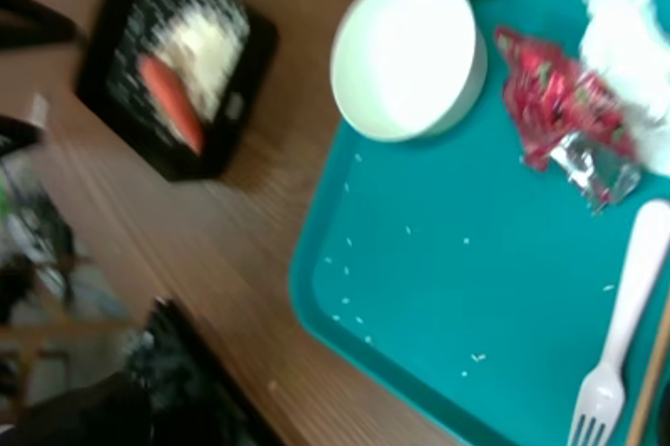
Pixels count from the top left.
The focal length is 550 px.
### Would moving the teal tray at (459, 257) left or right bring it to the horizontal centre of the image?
Left

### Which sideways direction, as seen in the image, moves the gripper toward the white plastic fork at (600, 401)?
Right

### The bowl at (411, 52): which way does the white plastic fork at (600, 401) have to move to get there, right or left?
Left

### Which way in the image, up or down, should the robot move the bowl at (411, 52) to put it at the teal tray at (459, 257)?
Down

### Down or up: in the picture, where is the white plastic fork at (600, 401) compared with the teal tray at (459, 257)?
Down

